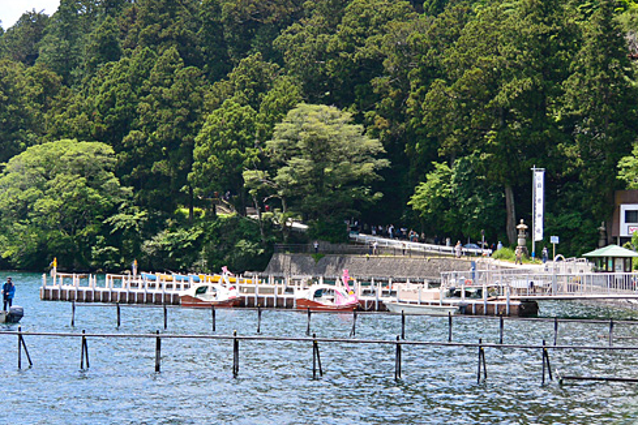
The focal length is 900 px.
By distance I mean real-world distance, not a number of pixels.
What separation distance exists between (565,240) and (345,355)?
41.4 metres

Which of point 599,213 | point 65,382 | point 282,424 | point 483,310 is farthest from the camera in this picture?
point 599,213

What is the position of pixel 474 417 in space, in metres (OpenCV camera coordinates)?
(4.60, 6.10, 26.85)

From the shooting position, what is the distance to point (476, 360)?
123 feet

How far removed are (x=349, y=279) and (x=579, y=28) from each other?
32.6 metres

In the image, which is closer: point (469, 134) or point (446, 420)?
point (446, 420)

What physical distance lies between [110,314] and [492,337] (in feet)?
78.6

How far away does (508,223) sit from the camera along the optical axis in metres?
78.3

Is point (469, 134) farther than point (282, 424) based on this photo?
Yes

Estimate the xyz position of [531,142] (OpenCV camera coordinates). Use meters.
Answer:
(17.63, -5.79, 75.08)

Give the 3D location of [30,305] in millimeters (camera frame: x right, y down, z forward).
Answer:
(-19283, 6240, 59823)

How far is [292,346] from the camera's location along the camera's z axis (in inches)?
1669

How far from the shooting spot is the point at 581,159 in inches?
2878

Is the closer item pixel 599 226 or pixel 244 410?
pixel 244 410

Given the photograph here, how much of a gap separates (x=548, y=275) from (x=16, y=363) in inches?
1134

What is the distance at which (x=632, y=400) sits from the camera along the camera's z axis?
29.1 meters

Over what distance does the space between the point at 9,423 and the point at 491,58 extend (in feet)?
201

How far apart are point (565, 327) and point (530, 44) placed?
35.1 meters

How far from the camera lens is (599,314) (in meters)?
54.4

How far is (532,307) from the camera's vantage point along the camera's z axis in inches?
2032

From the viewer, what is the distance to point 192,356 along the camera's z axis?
38317 mm

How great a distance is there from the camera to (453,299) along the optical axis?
52740mm

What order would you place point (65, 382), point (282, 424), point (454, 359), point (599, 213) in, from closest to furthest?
1. point (282, 424)
2. point (65, 382)
3. point (454, 359)
4. point (599, 213)
